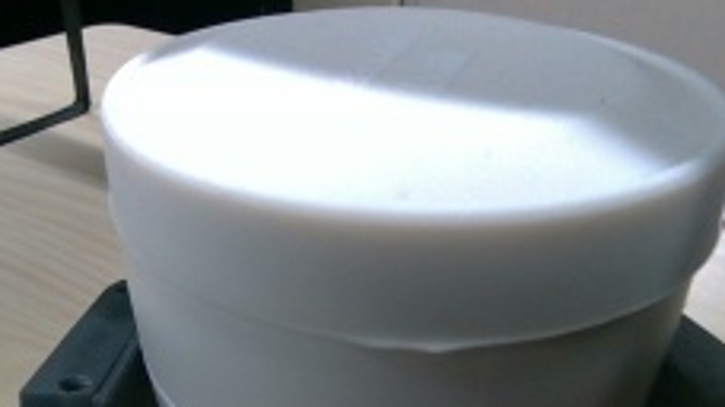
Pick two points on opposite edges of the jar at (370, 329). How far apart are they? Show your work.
Actual span ≈ 5.3 cm
Edge pixels: (141, 329), (672, 329)
Span in the image = 672 - 141 = 531 px
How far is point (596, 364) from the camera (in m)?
0.063
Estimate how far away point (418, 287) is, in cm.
5.4
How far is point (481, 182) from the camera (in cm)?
5.6
